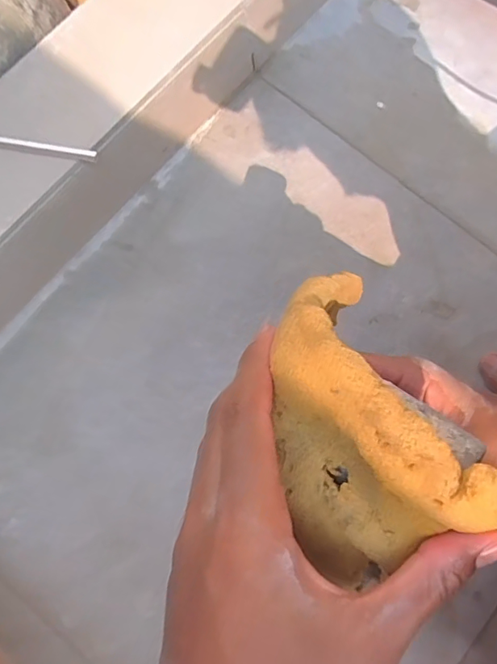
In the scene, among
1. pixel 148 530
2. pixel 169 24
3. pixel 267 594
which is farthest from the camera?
pixel 169 24

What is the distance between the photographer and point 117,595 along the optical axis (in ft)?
1.66

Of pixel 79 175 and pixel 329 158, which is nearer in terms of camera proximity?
pixel 79 175

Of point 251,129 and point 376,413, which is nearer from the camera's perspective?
point 376,413

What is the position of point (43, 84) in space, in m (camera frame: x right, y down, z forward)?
(-0.189, -0.235, 0.534)

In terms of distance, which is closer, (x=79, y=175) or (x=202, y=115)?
(x=79, y=175)

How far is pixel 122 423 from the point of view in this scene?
553 mm

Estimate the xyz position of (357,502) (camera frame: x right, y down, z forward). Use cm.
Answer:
(4.2, 6.4, 17.9)

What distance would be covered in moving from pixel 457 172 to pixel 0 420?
580mm

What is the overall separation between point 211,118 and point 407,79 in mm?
248

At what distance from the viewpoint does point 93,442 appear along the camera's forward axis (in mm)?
553

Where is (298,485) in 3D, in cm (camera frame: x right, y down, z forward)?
(2.1, 6.3, 19.9)

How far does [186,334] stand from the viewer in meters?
0.57

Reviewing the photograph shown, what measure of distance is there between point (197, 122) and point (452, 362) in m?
0.41

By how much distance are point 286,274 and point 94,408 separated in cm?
25.4

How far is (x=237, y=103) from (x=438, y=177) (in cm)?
25.5

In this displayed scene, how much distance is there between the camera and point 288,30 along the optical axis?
0.62 m

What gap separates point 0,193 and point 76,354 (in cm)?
17.1

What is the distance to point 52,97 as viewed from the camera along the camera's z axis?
530mm

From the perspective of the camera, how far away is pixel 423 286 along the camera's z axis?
542mm

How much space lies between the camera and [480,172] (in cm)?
56.7

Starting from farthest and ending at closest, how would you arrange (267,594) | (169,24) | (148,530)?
1. (169,24)
2. (148,530)
3. (267,594)

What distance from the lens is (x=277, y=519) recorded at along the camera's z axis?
0.16m
